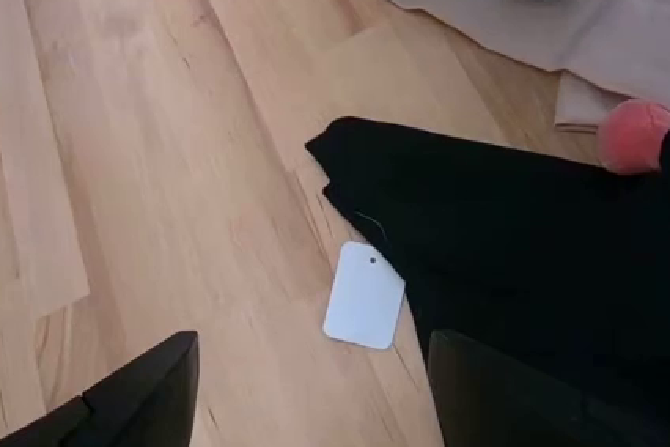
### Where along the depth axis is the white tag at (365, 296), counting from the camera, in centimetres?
Approx. 26.4 centimetres.

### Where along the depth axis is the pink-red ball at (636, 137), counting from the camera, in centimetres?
Approx. 22.3 centimetres.

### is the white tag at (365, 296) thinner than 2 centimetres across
No.

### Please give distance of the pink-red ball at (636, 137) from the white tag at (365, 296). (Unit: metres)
Approx. 0.140 metres.

